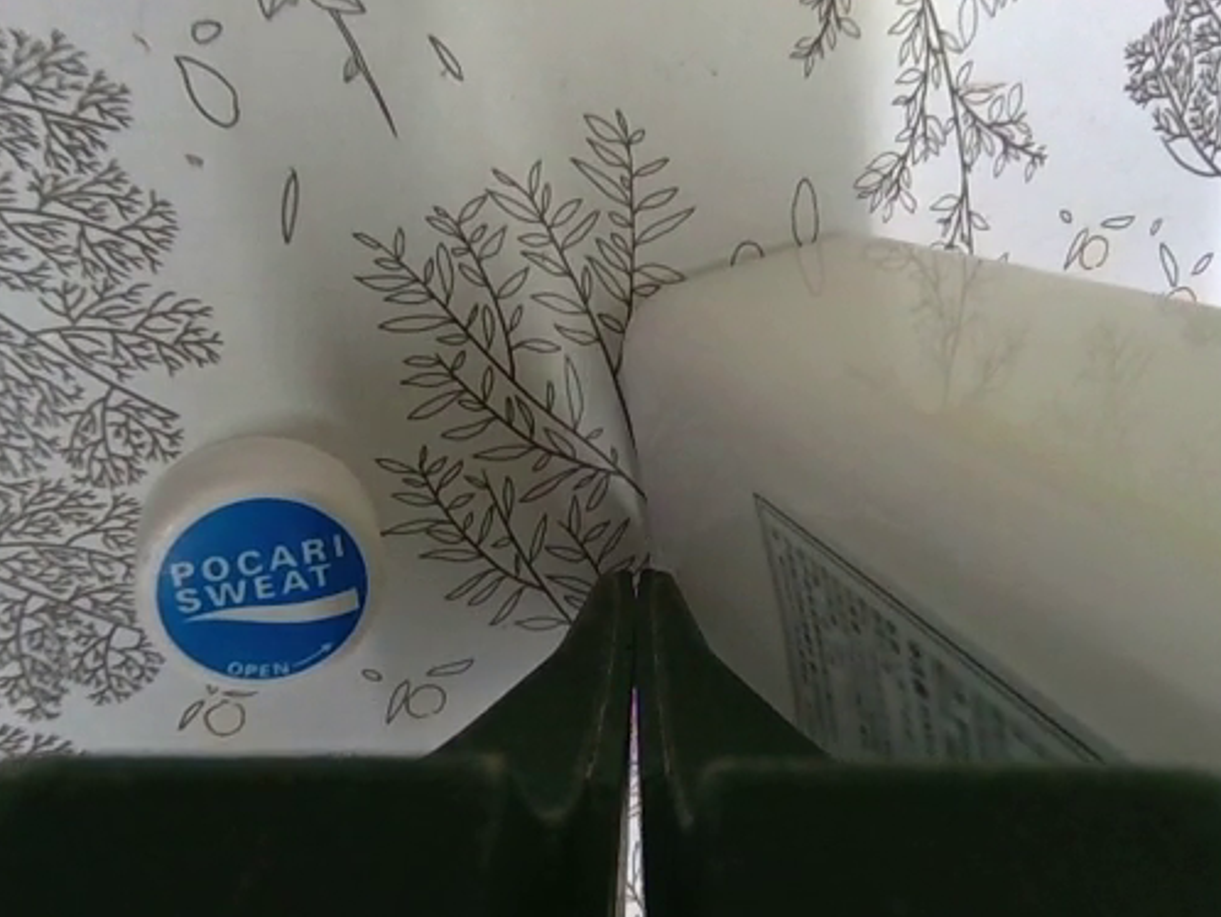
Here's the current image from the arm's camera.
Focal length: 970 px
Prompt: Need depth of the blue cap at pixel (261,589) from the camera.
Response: 11.6 centimeters

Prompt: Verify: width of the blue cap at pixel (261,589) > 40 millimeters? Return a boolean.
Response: False

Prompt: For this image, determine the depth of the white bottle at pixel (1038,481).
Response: 7.5 centimeters

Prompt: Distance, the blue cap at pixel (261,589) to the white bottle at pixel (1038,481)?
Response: 8.9 centimeters

